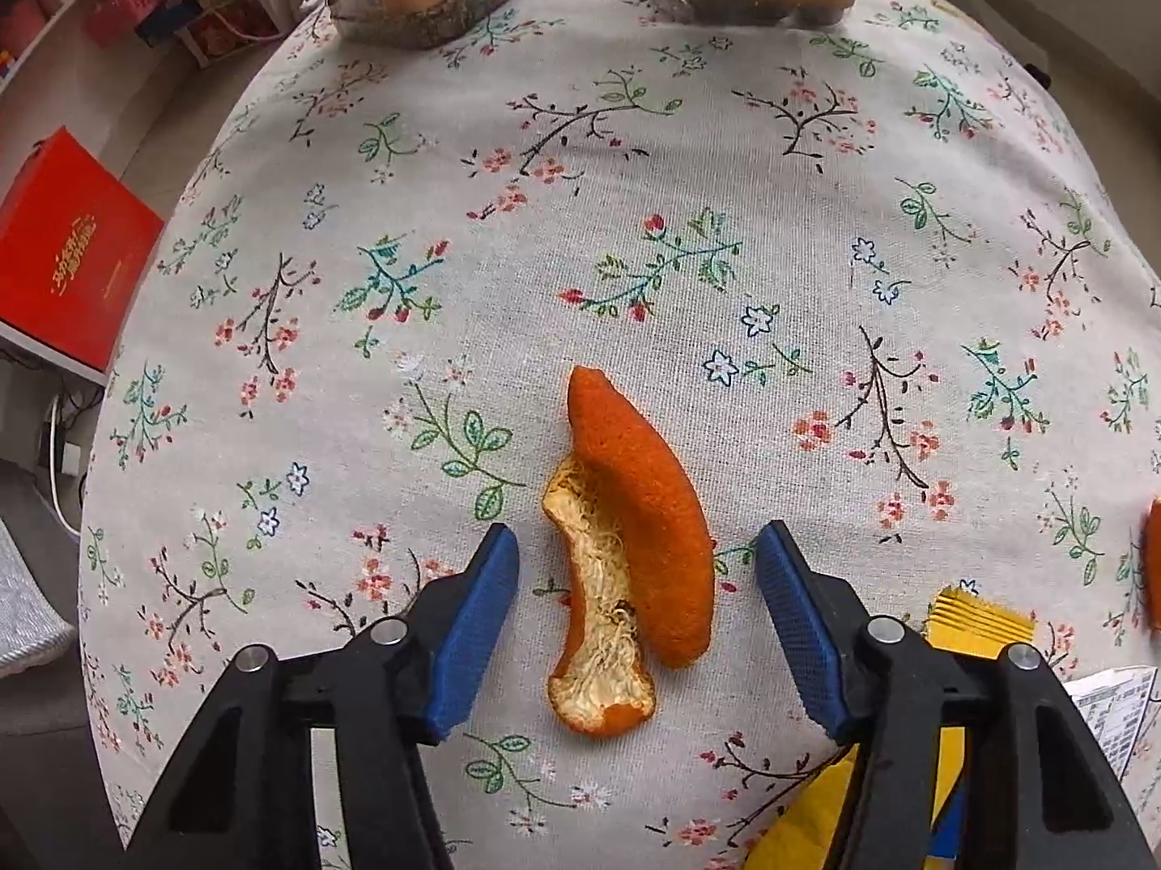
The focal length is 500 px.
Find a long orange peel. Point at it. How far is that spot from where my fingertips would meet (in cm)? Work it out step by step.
Where the fingertips would meet: at (637, 540), depth ≈ 13.1 cm
Long orange peel: at (628, 555), depth ≈ 10.8 cm
Ahead = object depth - fingertip depth = 10.8 - 13.1 = -2.3 cm
Right of the fingertips ≈ -0.2 cm
Down from the fingertips ≈ -0.3 cm
Total distance = √(ahead² + right² + down²) = √((-2.3)² + (-0.2)² + (-0.3)²) = 2.3 cm
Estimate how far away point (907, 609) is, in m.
0.12
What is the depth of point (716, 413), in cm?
12.8
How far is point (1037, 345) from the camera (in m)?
0.14
